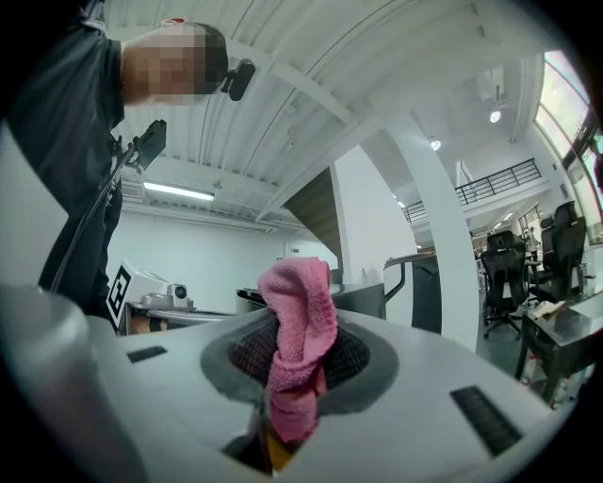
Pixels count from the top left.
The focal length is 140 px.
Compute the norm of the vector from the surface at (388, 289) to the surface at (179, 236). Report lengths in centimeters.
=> ~399.1 cm
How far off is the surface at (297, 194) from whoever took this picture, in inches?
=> ~105.7 in
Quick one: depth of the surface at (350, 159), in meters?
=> ~2.077 m
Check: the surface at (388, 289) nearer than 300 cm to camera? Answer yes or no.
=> Yes
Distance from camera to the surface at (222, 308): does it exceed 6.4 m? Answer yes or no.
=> No
